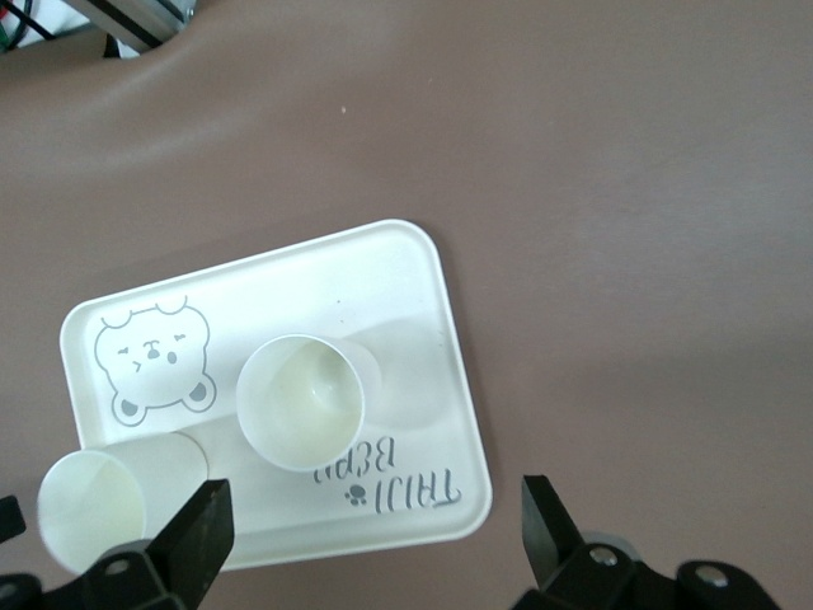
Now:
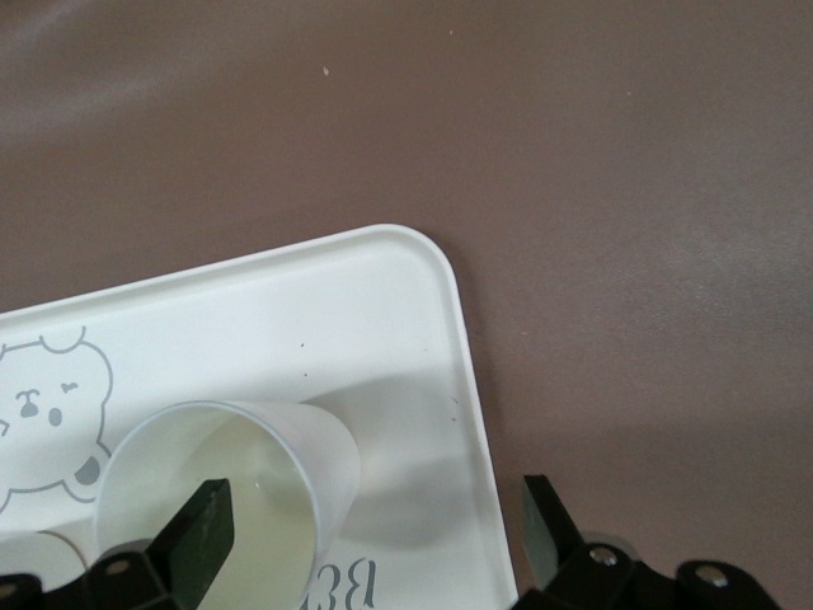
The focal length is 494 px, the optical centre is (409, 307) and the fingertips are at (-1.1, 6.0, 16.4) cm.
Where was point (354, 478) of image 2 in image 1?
[377, 385]
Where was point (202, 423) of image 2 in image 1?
[282, 354]
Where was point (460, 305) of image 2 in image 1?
[441, 272]
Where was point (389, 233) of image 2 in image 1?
[392, 225]
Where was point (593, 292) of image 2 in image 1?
[529, 259]
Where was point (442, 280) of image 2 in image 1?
[429, 255]
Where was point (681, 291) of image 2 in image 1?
[585, 256]
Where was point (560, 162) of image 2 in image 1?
[507, 170]
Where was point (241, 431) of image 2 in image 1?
[303, 358]
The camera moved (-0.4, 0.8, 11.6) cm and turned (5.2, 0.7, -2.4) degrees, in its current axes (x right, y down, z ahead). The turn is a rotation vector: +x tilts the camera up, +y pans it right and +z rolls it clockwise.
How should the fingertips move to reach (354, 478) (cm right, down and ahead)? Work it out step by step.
In image 1: (377, 385)
Lens distortion: small
With the camera's turn undone = (377, 385) rotated by (-5.2, -0.7, 2.4) degrees = (366, 430)
Shift in y = 430 - 478 = -48 px
Pixels from centre = 430 - 307 = 123 px
Depth = (focal length × move down - pixels from centre × move ahead) / shift = (494 × 0.8 - 123 × 11.6) / (-48) = (395.2 - 1426.8) / (-48) = -1031.6 / (-48) = 21.5 cm
Right of the camera = (x - centre x) × depth / focal length = (354 - 409) × 21.5 / 494 = -2.4 cm
Down from the camera = (y - centre y) × depth / focal length = (478 - 307) × 21.5 / 494 = 7.4 cm
From the fingertips = (right, down, depth) - fingertips = (-2.4, 7.4, 21.5) - (-1.1, 6.0, 16.4) = (-1.3, 1.4, 5.1) cm
Between the fingers? no
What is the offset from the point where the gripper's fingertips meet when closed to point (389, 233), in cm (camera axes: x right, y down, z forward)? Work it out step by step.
In image 1: (392, 225)
Lens distortion: small
With the camera's turn undone = (392, 225) rotated by (-5.2, -0.7, 2.4) degrees = (389, 270)
Shift in y = 270 - 233 = 37 px
Pixels from centre = 270 - 307 = -37 px
Depth = (focal length × move down - pixels from centre × move ahead) / shift = (494 × 0.8 - (-37) × 11.6) / 37 = (395.2 - (-429.2)) / 37 = 824.4 / 37 = 22.3 cm
Right of the camera = (x - centre x) × depth / focal length = (389 - 409) × 22.3 / 494 = -0.9 cm
Down from the camera = (y - centre y) × depth / focal length = (233 - 307) × 22.3 / 494 = -3.3 cm
From the fingertips = (right, down, depth) - fingertips = (-0.9, -3.3, 22.3) - (-1.1, 6.0, 16.4) = (0.2, -9.3, 5.9) cm
Between the fingers? no
